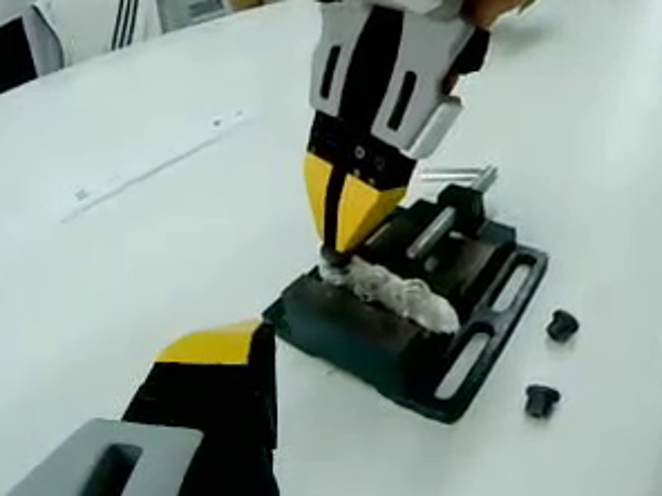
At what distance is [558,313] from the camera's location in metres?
0.26

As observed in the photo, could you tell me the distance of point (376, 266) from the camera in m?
0.27

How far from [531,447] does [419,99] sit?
181mm

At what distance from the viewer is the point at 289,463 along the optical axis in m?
0.23

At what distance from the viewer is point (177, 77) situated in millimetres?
747

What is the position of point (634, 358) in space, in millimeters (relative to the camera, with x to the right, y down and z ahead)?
(171, 77, 236)

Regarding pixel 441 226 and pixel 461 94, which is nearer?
pixel 441 226

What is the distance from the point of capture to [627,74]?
1.969 ft

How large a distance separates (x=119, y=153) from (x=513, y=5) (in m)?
0.49

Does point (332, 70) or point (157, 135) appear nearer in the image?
point (332, 70)

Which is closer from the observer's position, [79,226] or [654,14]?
[79,226]

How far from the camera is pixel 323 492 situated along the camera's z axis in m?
0.21

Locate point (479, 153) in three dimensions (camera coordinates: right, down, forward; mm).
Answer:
(150, -95, 454)

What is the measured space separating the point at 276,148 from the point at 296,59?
1.106 ft

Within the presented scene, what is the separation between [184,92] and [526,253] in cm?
56.9

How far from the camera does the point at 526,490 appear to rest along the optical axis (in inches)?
7.69

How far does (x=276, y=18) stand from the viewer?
1.07m

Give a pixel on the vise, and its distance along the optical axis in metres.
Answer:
(352,331), 0.241 metres
